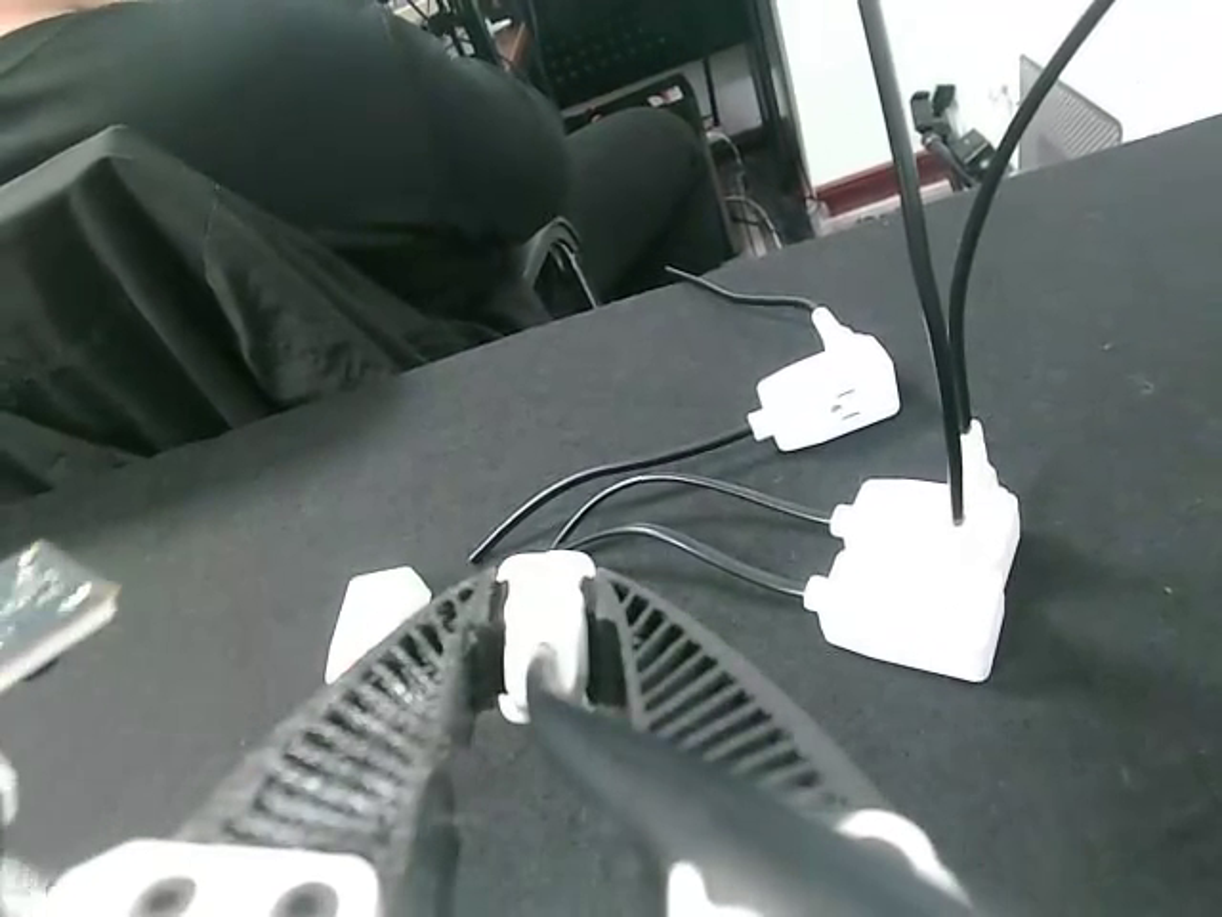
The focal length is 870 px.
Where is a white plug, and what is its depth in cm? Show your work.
Pixel: (909, 597)
Opposite edges: (833, 519), (1012, 561)
Size in the image = √((1012 − 833)² + (561 − 519)²) = 184 px
True size ≈ 5.4 cm
Depth = focal length × true size / size in the image = 870 × 5.4 / 184 = 25.5 cm
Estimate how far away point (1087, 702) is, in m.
0.23
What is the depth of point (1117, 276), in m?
0.32
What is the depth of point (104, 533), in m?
0.49
